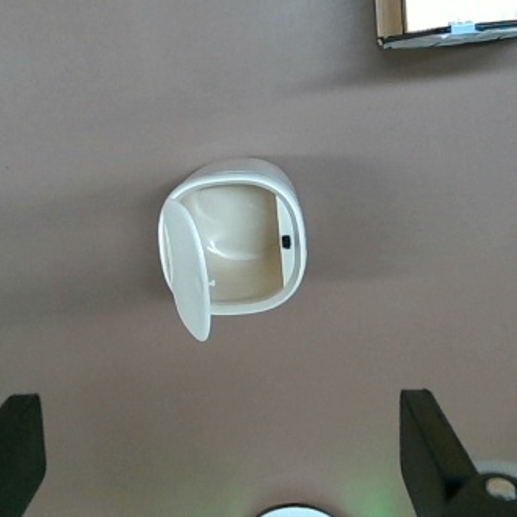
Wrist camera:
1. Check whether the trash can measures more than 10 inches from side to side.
no
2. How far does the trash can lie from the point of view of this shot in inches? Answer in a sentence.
The trash can is at a depth of 25.6 inches.
